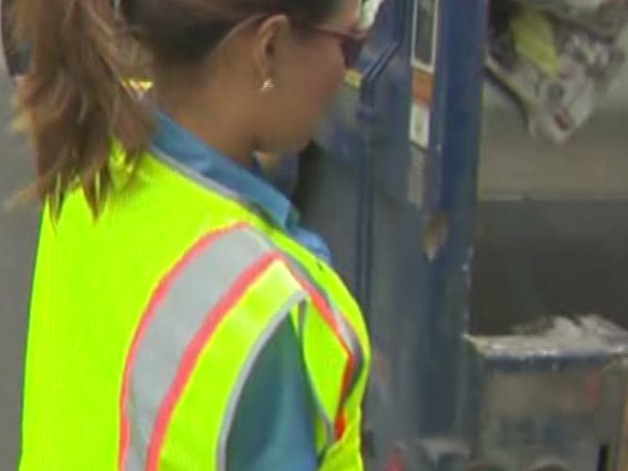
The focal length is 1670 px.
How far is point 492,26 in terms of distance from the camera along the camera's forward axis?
12.6 feet

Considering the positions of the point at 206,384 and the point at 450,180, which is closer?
the point at 206,384

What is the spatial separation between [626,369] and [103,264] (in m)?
1.22

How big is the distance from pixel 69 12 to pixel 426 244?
1.20 m

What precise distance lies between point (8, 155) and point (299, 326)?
8638 mm

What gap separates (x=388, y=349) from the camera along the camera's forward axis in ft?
9.72

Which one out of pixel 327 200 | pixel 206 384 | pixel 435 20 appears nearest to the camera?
pixel 206 384

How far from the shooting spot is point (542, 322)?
3.70m

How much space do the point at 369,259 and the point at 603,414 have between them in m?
0.60

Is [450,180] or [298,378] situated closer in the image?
[298,378]

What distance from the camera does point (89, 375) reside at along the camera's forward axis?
1676 millimetres

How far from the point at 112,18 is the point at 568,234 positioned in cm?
257

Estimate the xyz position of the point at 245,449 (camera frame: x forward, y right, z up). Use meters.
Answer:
(1.53, -0.06, -0.20)

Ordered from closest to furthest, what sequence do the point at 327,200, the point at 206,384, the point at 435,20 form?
1. the point at 206,384
2. the point at 435,20
3. the point at 327,200

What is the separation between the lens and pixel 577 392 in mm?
2642

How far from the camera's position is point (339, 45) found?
169cm

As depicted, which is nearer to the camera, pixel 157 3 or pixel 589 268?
pixel 157 3

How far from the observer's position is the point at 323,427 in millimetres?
1567

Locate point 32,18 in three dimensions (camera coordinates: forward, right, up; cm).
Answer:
(162, -27, 21)

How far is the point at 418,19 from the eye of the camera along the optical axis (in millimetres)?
2688

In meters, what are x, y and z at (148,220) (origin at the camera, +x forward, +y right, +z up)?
(1.63, -0.16, 0.01)

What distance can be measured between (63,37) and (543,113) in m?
2.45

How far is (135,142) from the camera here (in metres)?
1.61
